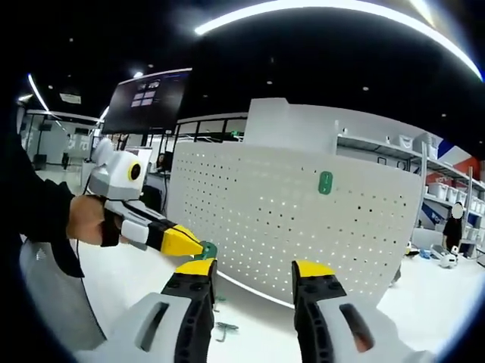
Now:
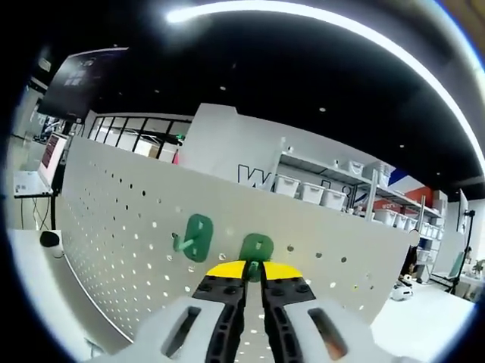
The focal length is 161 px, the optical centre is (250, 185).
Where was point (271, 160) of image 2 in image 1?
[328, 143]
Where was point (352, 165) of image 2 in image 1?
[402, 139]
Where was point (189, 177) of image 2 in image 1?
[317, 155]
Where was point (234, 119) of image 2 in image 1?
[287, 108]
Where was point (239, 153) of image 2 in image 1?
[298, 139]
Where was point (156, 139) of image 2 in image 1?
[211, 139]
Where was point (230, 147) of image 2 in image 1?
[289, 136]
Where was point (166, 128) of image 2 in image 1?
[221, 127]
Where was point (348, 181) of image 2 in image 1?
[401, 156]
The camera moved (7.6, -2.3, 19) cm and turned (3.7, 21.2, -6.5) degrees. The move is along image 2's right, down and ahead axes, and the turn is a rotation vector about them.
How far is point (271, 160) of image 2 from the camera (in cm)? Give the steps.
In image 1: (328, 143)
Lens distortion: too large to triangulate
Depth ≈ 257.4 cm
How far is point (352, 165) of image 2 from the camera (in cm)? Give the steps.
In image 1: (402, 139)
Lens distortion: too large to triangulate
Depth ≈ 204.2 cm
